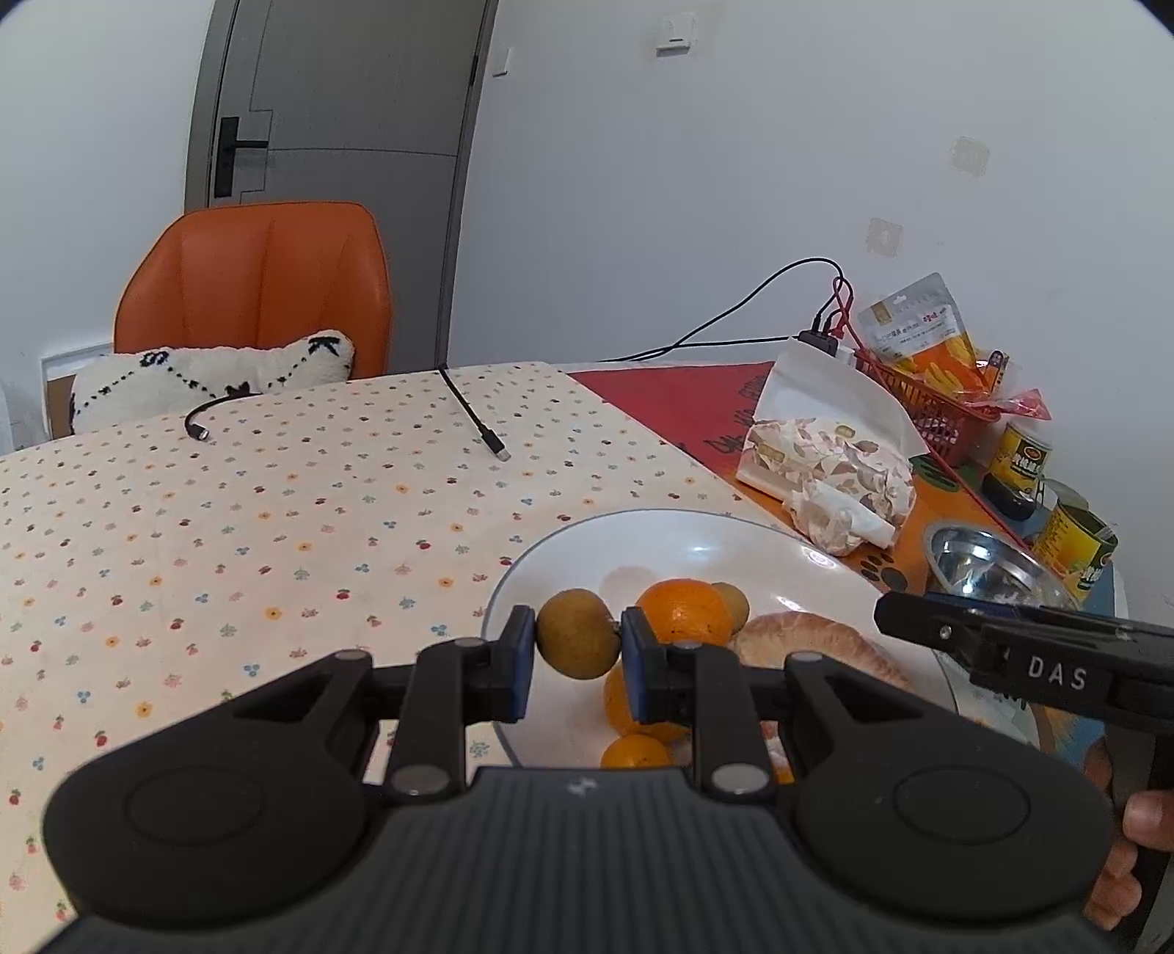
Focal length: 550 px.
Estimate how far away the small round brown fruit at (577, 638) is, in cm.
15.4
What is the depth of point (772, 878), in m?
0.042
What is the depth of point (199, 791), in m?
0.047
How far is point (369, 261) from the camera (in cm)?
71.4
